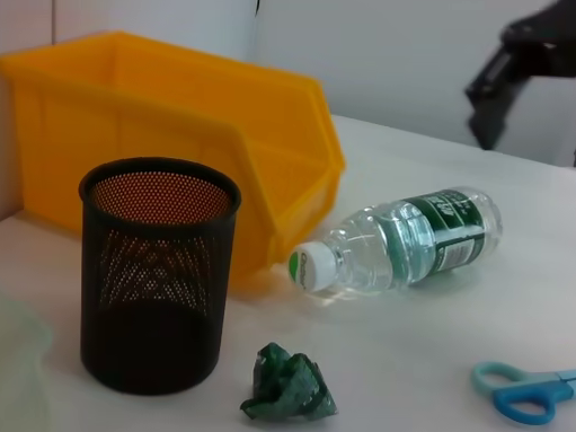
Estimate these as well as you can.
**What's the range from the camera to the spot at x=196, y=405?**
36.4 cm.

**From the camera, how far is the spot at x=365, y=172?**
69.5 cm.

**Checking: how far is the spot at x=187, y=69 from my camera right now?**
54.6 cm.

